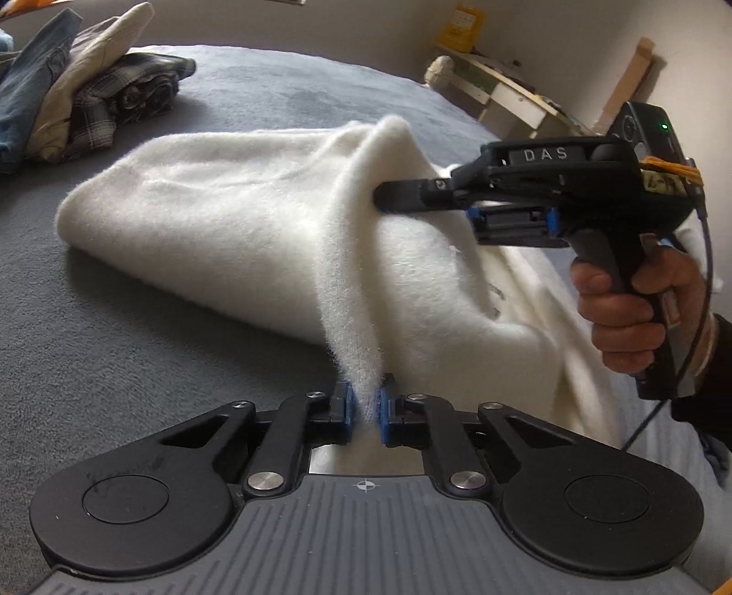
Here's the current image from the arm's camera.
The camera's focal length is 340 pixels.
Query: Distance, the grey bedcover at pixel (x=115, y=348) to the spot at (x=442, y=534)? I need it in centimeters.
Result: approx. 17.6 cm
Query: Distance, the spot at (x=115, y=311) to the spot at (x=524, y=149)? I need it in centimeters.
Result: approx. 23.3 cm
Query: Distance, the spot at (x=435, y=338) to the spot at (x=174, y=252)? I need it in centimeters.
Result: approx. 14.4 cm
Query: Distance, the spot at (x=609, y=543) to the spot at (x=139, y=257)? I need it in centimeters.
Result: approx. 22.5 cm
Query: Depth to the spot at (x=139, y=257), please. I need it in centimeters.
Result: approx. 16.5 cm
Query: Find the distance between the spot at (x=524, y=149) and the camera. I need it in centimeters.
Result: approx. 14.1 cm
